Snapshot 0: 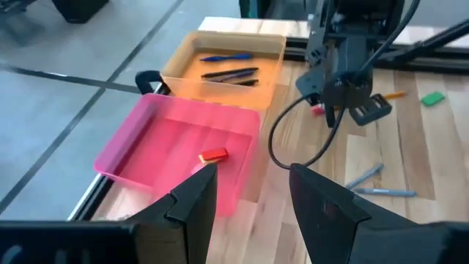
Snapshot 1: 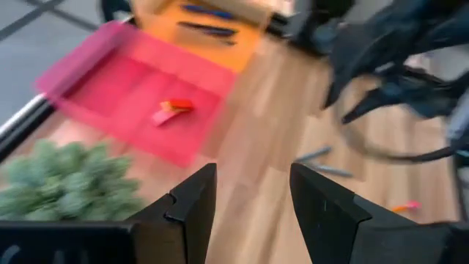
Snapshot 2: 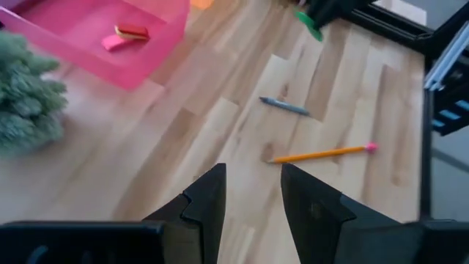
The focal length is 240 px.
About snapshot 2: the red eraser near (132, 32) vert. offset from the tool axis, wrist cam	80 mm up
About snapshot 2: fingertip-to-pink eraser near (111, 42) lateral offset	220 mm left
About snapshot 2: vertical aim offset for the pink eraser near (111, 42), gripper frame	64 mm up
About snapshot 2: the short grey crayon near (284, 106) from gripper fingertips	311 mm
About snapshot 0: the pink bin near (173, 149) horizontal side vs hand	left
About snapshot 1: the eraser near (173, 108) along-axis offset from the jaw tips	307 mm
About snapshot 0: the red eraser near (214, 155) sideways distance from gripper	51 mm left
